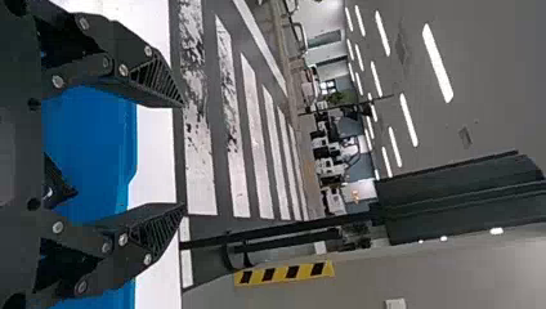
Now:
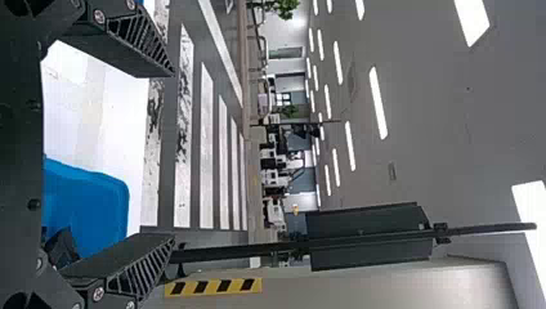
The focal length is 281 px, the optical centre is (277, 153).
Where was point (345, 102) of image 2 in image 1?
[397, 73]
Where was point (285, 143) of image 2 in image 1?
[336, 131]
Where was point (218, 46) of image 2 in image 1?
[255, 38]
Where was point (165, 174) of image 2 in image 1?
[219, 163]
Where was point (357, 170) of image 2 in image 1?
[420, 145]
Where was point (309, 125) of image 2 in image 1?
[359, 105]
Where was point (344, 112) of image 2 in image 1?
[396, 84]
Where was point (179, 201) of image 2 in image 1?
[236, 191]
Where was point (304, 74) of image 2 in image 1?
[346, 57]
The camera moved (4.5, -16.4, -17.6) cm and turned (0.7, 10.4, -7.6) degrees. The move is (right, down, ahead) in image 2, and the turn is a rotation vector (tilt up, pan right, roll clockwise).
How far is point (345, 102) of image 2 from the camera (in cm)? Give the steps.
In image 1: (397, 73)
Lens distortion: small
Without the rotation = (397, 73) rotated by (-0.7, -10.4, 7.6) degrees = (349, 94)
Parallax in y = 94 - 102 = -8 px, too small to triangulate
Estimated depth ≈ 687.1 cm
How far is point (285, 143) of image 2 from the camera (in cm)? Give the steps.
In image 1: (336, 131)
Lens distortion: small
Without the rotation = (336, 131) rotated by (-0.7, -10.4, 7.6) degrees = (286, 139)
Parallax in y = 139 - 143 = -4 px, too small to triangulate
Estimated depth ≈ 930.9 cm
